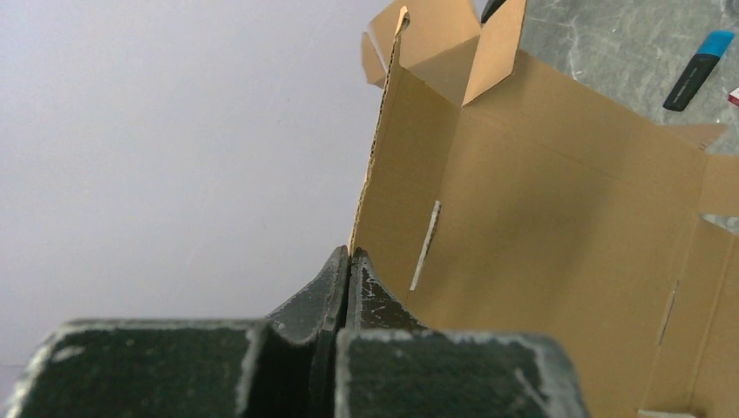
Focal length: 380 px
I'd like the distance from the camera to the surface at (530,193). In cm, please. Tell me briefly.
The z-distance from the camera to the surface at (530,193) is 29.6 cm.
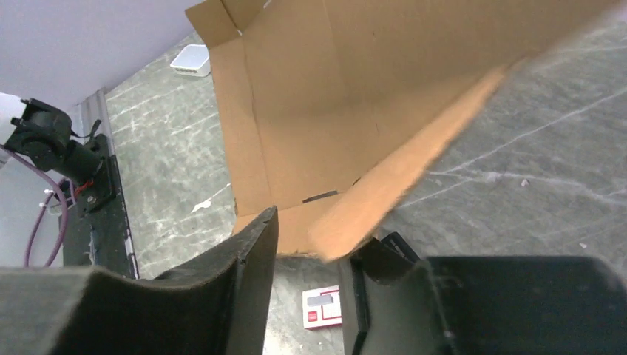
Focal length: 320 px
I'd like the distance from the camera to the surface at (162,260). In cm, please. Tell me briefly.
The z-distance from the camera to the surface at (162,260) is 44.6 cm.
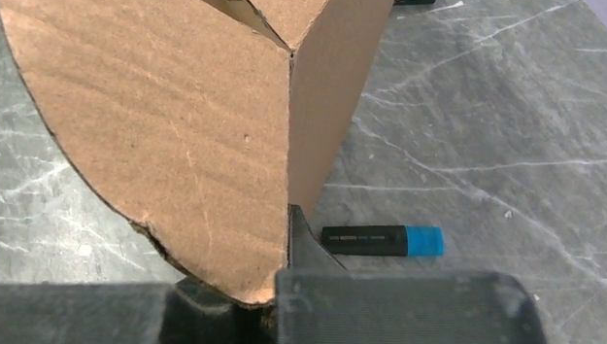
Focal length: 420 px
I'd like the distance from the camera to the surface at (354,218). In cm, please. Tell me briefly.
The z-distance from the camera to the surface at (354,218) is 38.9 cm.
